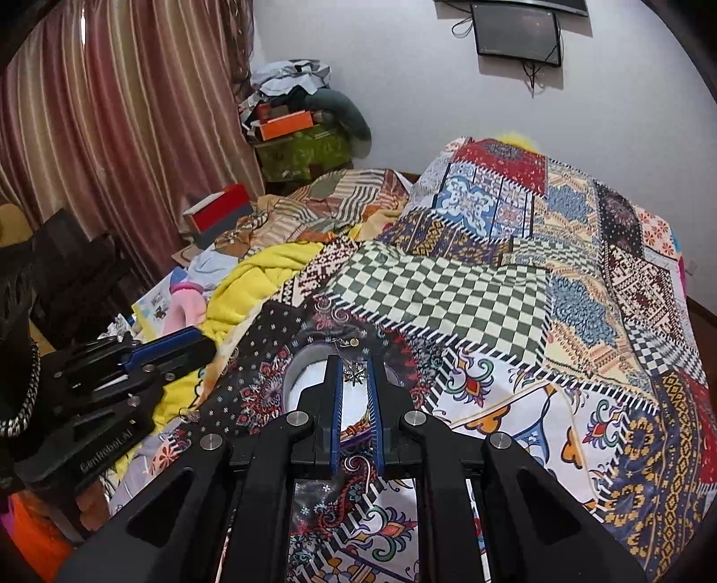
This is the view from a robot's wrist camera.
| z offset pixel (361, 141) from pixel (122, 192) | 53.5 centimetres |
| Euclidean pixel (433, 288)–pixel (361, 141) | 161.2 centimetres |
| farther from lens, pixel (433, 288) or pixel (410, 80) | pixel (410, 80) |
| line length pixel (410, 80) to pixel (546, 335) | 148.9 centimetres |
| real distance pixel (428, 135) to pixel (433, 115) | 13.1 centimetres |
